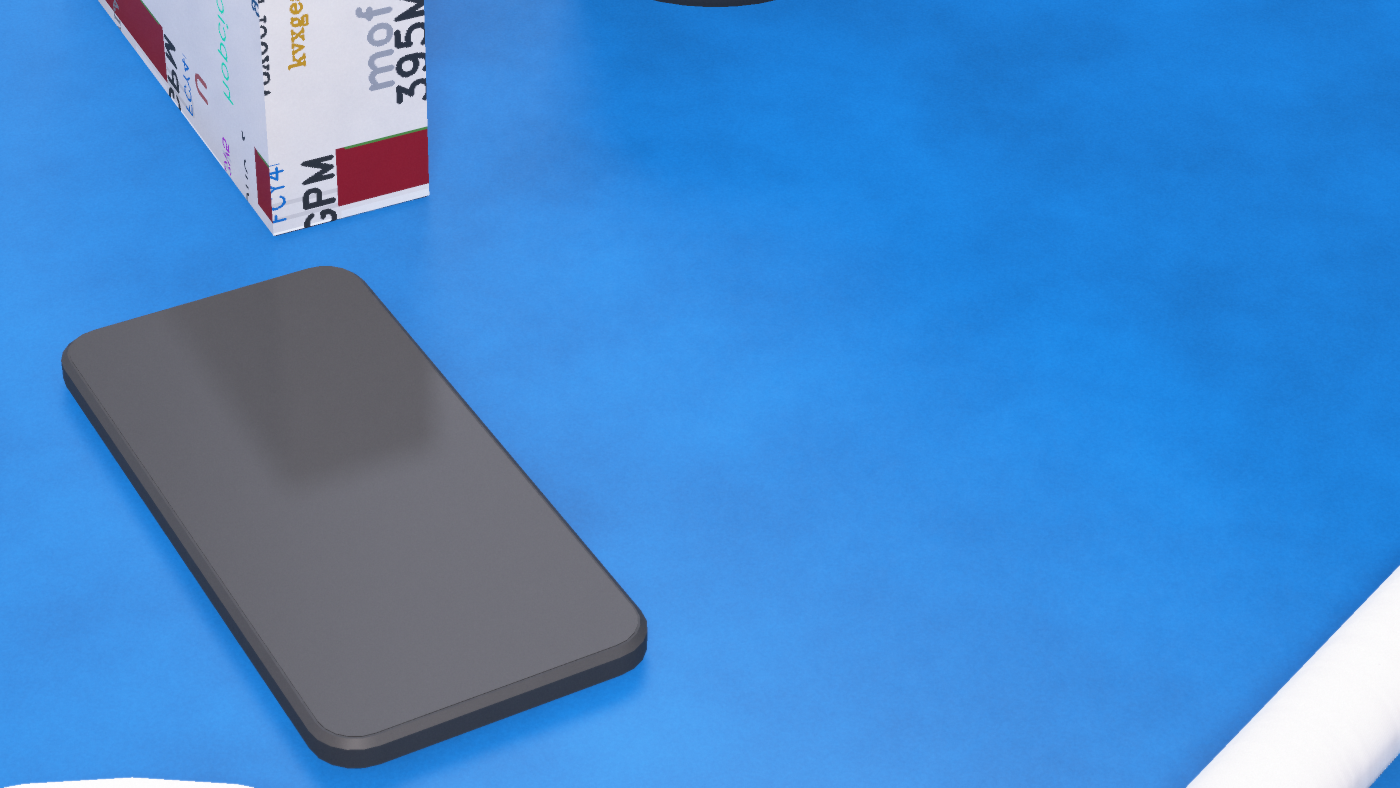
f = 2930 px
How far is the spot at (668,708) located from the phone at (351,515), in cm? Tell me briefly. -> They're about 8.4 cm apart.
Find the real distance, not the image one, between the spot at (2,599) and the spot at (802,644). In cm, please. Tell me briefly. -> 16.6 cm or so.
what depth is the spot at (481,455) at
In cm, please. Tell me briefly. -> That's 63.8 cm.
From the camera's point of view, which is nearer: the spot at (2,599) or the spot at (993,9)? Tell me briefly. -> the spot at (2,599)
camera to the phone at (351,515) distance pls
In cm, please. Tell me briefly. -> The camera is 62.0 cm from the phone at (351,515).
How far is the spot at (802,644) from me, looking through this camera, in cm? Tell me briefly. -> 60.5 cm.
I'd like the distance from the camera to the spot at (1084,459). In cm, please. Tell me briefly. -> It's roughly 65.7 cm from the lens.
